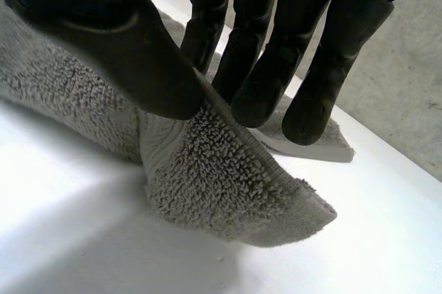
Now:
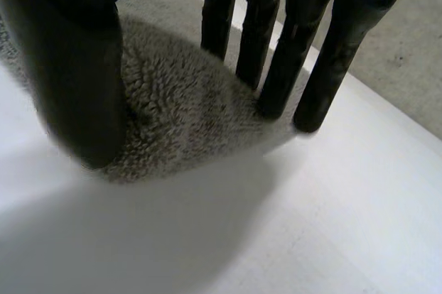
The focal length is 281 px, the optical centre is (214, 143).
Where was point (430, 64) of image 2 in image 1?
[361, 65]
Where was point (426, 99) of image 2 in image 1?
[360, 96]
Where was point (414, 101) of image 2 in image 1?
[350, 98]
